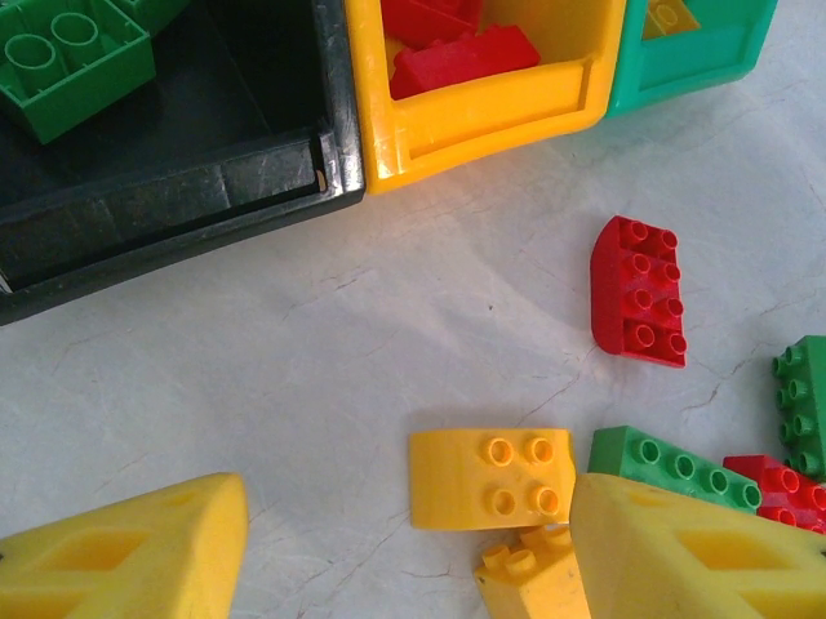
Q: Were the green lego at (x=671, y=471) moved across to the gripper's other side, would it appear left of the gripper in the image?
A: Yes.
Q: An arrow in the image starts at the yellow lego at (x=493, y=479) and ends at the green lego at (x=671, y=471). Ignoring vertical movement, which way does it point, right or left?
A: Right.
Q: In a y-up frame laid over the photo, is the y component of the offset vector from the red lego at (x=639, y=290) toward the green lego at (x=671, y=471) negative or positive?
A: Negative.
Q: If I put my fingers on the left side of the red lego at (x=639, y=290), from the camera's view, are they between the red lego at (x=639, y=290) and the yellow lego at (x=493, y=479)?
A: Yes.
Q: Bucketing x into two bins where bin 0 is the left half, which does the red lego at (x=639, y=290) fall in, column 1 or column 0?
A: Column 1.
